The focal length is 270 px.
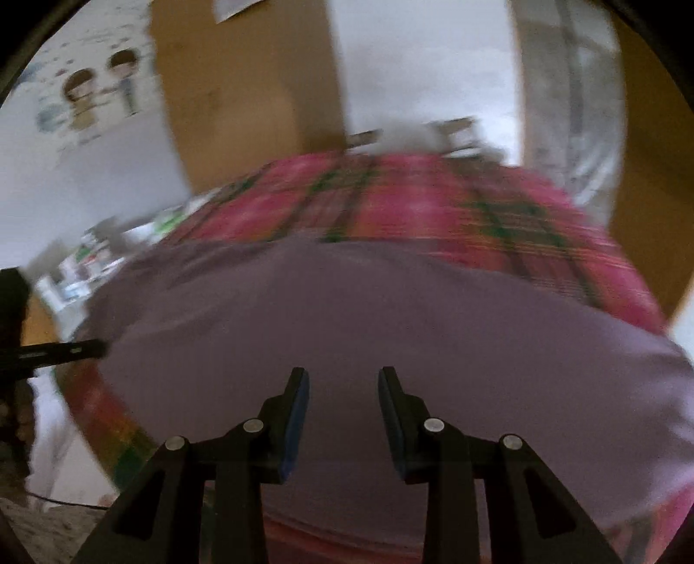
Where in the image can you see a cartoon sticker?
(96,96)

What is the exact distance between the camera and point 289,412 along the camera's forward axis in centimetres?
8.3

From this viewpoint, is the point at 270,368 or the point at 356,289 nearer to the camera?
the point at 270,368

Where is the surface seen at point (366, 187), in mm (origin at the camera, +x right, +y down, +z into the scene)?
(34, -187, 399)

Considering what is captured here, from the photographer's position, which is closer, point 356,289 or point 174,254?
point 356,289

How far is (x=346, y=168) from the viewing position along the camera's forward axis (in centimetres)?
50.6

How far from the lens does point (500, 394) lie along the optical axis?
0.404 feet

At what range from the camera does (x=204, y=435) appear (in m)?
0.126

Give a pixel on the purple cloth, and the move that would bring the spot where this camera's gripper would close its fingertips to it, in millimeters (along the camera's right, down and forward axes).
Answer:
(391, 326), offset (28, -22, 39)

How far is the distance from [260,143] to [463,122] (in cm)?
93.2

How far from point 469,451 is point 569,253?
0.918ft

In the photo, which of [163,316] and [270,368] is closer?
[270,368]

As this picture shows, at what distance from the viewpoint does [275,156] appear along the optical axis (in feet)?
3.164

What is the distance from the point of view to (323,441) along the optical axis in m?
0.122

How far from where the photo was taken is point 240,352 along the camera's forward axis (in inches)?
6.54

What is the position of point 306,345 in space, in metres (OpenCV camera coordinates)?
(-0.024, 0.027, 0.165)

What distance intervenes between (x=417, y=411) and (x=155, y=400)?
0.568 ft

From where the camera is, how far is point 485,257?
22.7 centimetres

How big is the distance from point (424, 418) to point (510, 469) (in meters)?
0.034
